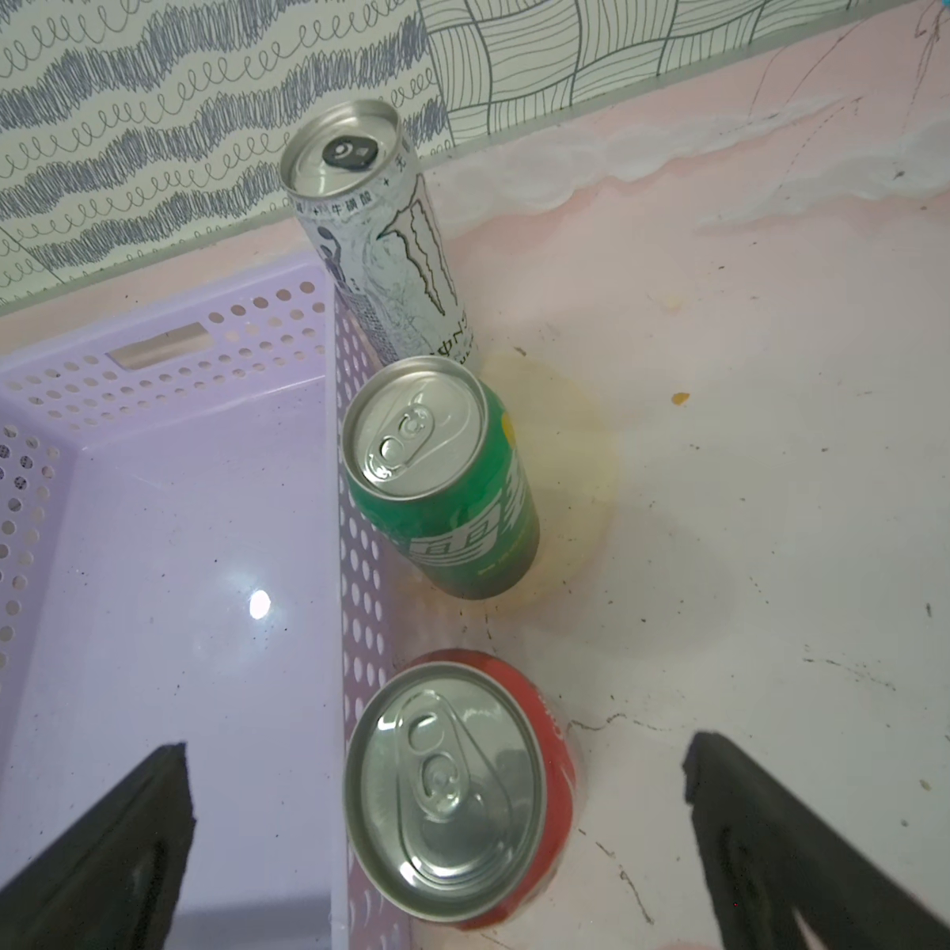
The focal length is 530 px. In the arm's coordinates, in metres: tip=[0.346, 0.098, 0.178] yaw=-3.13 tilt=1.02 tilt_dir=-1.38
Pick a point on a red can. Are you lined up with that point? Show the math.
Red can: at (454, 790)
Going straight down, the gripper lands at: (490, 778)
Gap right in the picture ≈ -0.009 m
Gap up in the picture ≈ -0.002 m
Picture right, in the arm's axes = (cos(yaw), sin(yaw)) = (cos(-3.13), sin(-3.13)) = (-1.000, -0.012)
Picture up, in the arm's axes = (-sin(yaw), cos(yaw)) = (0.012, -1.000)
Move = gap right × picture right + gap up × picture up = -0.009 × (-1.000, -0.012) + (-0.002) × (0.012, -1.000) = (0.009, 0.002) m
Goal = tip + move = (0.346, 0.098) + (0.009, 0.002) = (0.355, 0.100) m
Distance to move = √(0.009² + 0.002²) = 0.009 m
Lined up (within 0.02 m)? 0.009 < 0.02, so yes
